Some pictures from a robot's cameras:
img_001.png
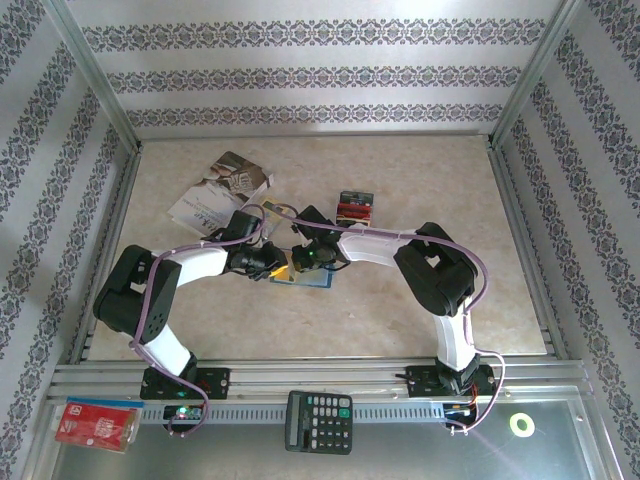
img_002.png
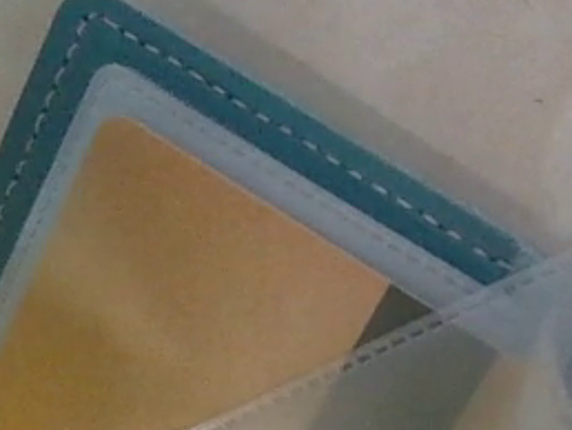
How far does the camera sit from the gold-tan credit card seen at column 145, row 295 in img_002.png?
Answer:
0.102 m
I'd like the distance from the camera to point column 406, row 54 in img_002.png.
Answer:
0.094 m
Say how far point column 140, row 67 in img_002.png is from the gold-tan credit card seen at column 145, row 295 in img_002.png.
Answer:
0.026 m
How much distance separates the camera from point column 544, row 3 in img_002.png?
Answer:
0.087 m
